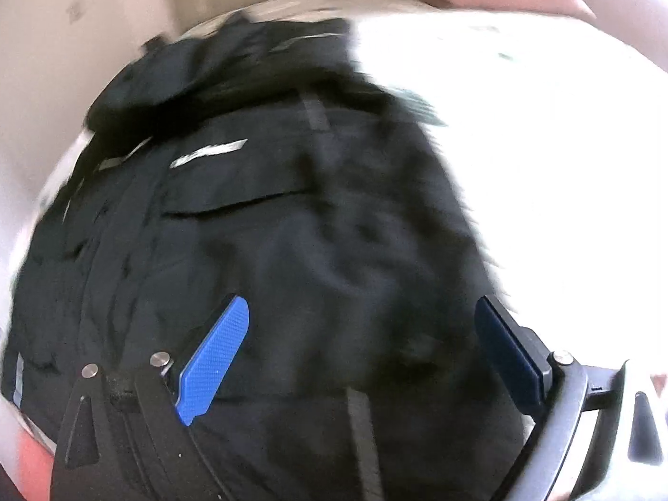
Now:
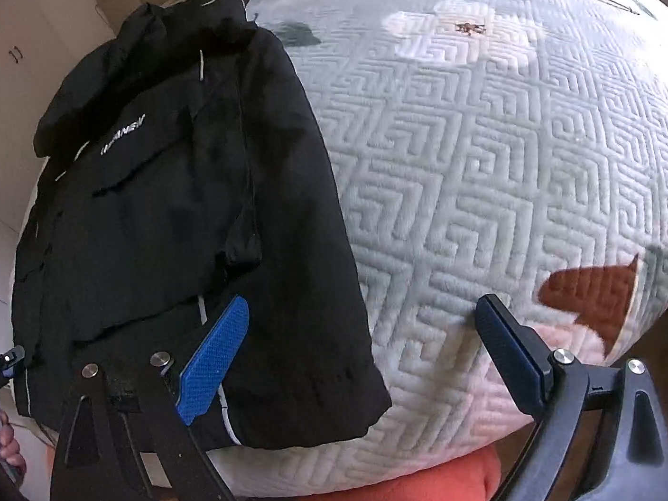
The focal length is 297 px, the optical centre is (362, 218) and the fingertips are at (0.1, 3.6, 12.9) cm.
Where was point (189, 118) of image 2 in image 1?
[310, 170]
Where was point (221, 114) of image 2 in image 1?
[367, 185]
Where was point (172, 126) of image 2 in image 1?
[284, 170]
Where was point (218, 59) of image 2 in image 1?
[332, 106]
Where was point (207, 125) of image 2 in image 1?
[345, 191]
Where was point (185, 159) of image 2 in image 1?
[307, 217]
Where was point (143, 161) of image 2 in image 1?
[245, 199]
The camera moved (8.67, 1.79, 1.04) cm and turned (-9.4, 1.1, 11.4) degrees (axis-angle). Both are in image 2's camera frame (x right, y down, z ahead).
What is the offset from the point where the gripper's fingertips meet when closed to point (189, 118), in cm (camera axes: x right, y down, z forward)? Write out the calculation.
Match in image 1: (310, 170)
Lens distortion: too large to triangulate
Depth ~ 20.0 cm
Right of the camera ~ -14.1 cm
Down from the camera ~ -8.1 cm
Offset = (right, down, depth) - fingertips = (-14.1, -8.1, 20.0) - (0.1, 3.6, 12.9) = (-14.2, -11.7, 7.1) cm
Between the fingers? no
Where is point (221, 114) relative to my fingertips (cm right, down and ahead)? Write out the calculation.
Match in image 1: (367, 185)
Lens distortion: too large to triangulate
Depth ~ 17.9 cm
Right of the camera ~ -9.8 cm
Down from the camera ~ -7.2 cm
Offset = (right, down, depth) - fingertips = (-9.8, -7.2, 17.9) - (0.1, 3.6, 12.9) = (-9.9, -10.8, 5.0) cm
Between the fingers? no
